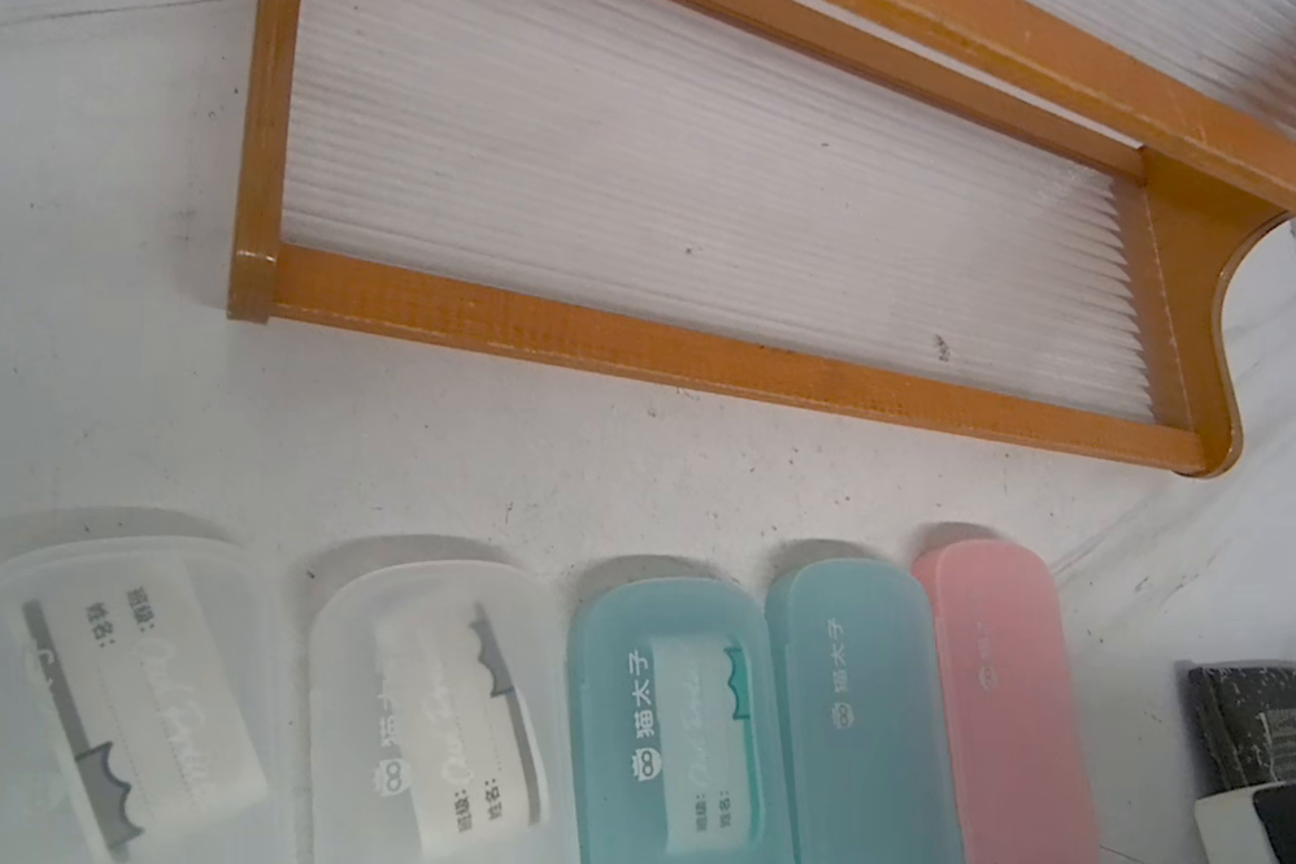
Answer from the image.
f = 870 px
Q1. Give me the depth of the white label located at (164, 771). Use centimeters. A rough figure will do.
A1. Maybe 23 cm.

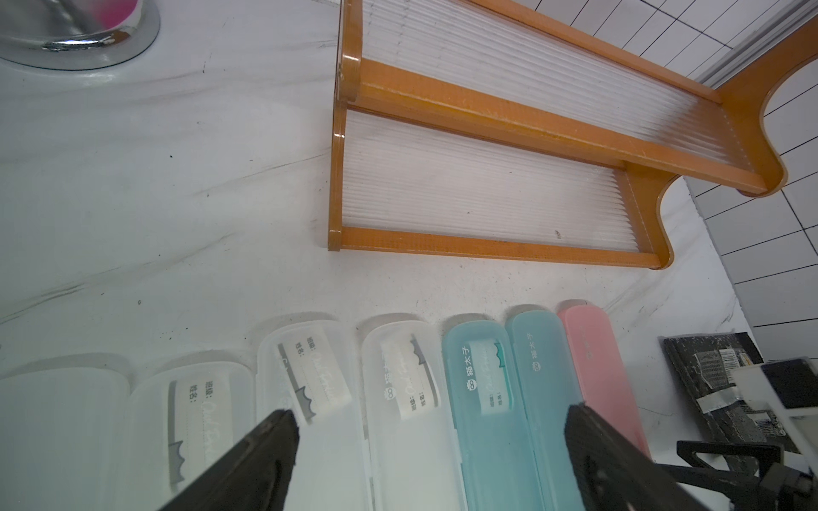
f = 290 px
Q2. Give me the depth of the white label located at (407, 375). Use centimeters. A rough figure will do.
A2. Maybe 27 cm.

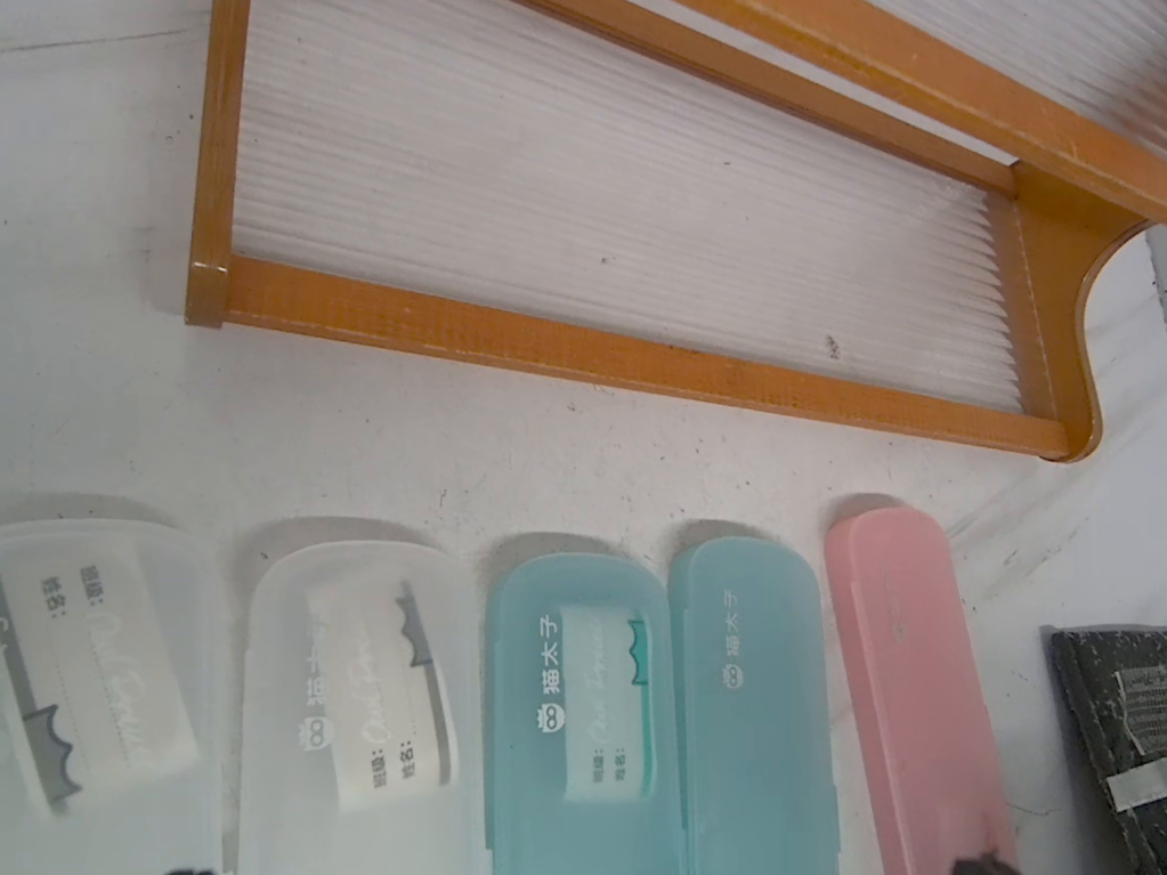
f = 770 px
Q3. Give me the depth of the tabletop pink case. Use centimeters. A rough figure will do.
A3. Maybe 39 cm.

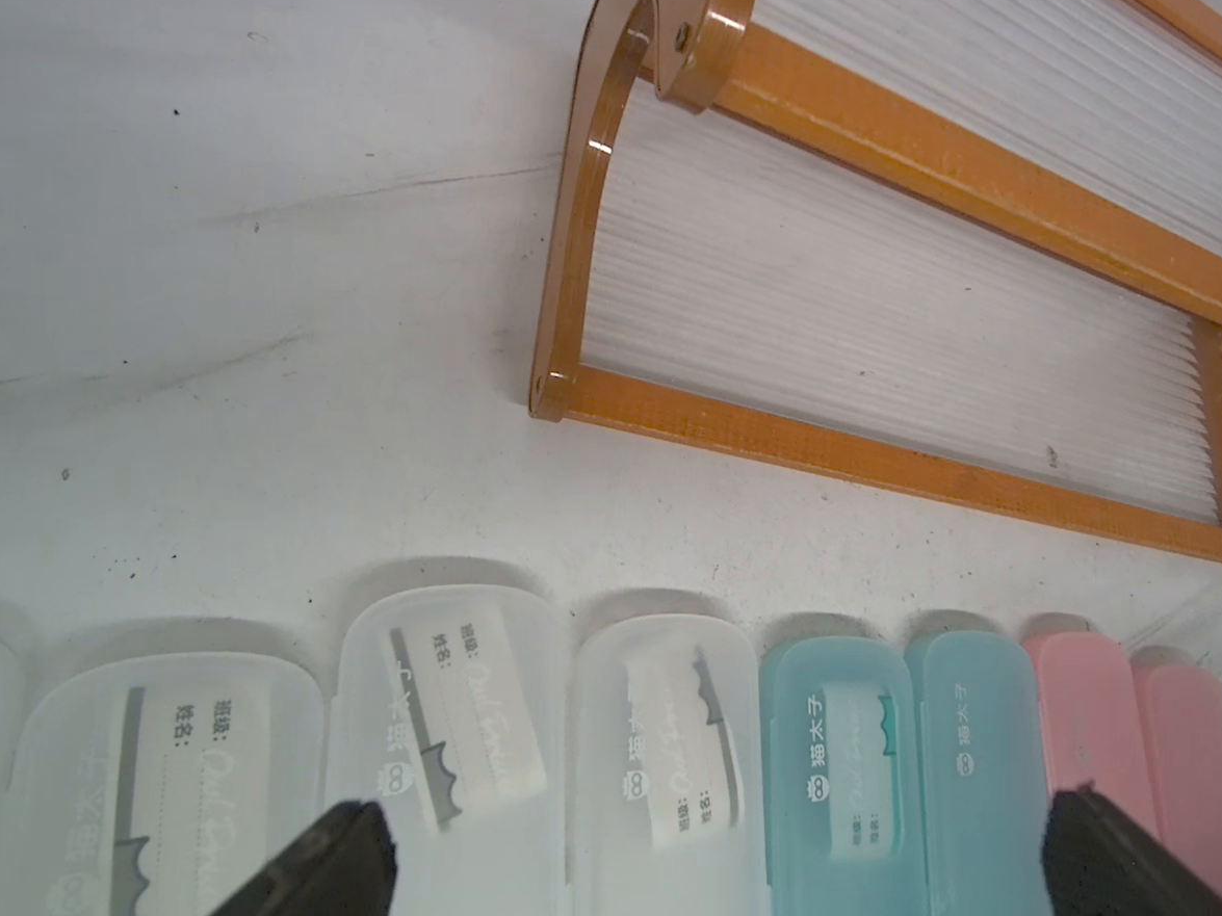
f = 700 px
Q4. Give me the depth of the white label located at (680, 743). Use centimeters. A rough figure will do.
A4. Maybe 28 cm.

